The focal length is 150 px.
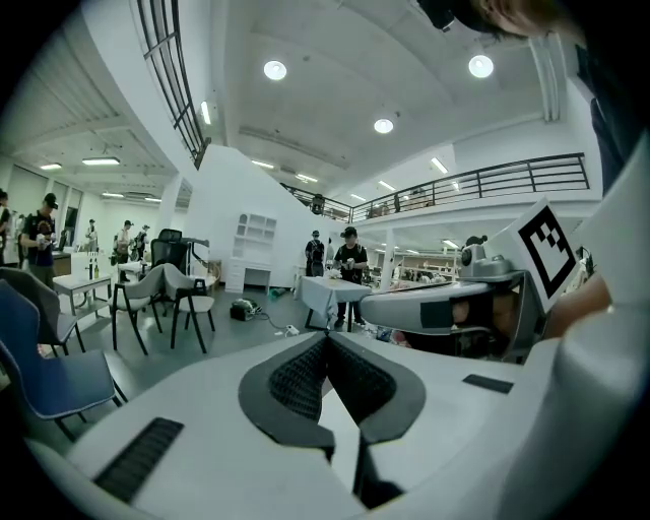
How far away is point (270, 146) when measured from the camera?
6437 mm

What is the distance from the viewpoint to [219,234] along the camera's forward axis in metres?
3.506

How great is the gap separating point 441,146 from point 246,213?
6.406m

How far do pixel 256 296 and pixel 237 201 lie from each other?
8.303ft

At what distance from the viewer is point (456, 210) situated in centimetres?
318.2

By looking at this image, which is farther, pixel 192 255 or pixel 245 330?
pixel 192 255

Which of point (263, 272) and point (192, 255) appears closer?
point (192, 255)

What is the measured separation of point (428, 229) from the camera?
4.316m

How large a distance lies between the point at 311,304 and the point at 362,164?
7.649m

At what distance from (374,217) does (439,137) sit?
3818 mm

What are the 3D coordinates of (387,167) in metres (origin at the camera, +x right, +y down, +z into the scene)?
(2.675, -3.853, 5.832)

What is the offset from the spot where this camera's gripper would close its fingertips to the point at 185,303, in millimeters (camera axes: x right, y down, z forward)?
(-1426, 423, 1099)

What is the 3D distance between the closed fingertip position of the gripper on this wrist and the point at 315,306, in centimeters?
184.3

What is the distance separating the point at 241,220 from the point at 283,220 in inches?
46.99

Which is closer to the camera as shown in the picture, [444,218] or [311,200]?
[444,218]

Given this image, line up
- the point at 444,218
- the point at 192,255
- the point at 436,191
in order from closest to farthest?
the point at 192,255
the point at 444,218
the point at 436,191

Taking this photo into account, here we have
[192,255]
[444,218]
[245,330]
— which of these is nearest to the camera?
[245,330]

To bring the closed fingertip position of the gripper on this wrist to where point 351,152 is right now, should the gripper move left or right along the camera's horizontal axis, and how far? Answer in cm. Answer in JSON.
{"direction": "right", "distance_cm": 124.1}

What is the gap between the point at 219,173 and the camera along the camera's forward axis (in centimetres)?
338.8

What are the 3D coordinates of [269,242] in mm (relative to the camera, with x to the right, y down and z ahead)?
(-1550, -395, 4143)

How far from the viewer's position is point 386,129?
371.8 centimetres

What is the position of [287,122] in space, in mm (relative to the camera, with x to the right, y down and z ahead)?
(-1494, -5374, 4925)

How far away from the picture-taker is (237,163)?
3.578 m

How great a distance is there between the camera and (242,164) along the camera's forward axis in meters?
3.645

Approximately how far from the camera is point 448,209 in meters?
3.323

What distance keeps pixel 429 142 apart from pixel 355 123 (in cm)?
273.7

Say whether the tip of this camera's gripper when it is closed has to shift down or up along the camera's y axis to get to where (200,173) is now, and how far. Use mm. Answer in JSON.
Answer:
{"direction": "up", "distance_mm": 2281}
